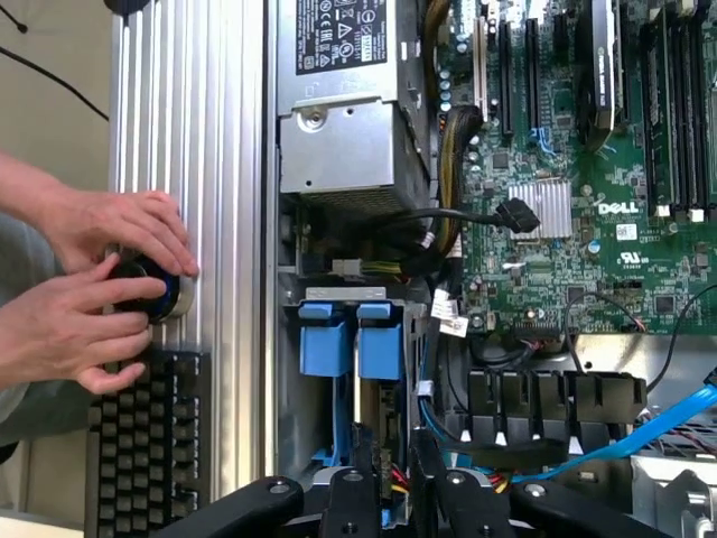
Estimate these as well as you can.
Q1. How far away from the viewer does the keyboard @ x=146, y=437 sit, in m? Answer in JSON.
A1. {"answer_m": 0.407}

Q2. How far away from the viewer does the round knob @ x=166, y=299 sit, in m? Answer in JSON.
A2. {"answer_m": 0.421}

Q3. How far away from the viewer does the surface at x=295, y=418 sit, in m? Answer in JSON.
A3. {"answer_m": 0.264}

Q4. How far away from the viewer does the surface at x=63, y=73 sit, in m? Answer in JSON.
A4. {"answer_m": 1.698}

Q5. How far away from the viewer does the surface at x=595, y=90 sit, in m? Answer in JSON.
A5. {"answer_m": 0.271}

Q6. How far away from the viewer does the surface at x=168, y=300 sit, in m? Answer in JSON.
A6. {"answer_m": 0.422}

